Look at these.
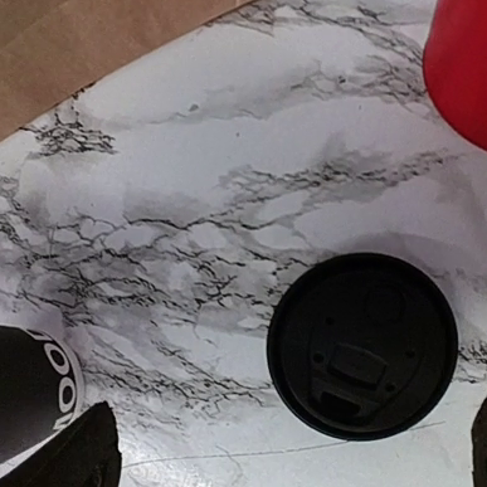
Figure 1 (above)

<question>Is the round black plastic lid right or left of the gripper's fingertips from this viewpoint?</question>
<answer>Right.</answer>
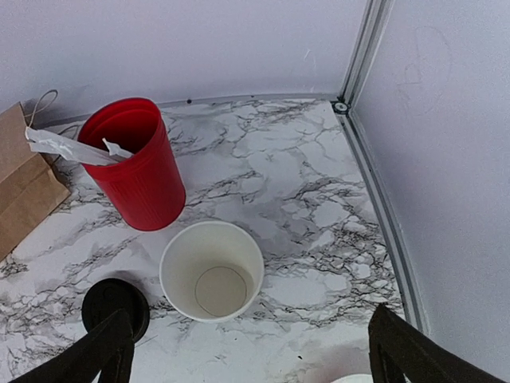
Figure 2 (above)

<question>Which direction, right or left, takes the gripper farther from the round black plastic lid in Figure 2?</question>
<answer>Right.</answer>
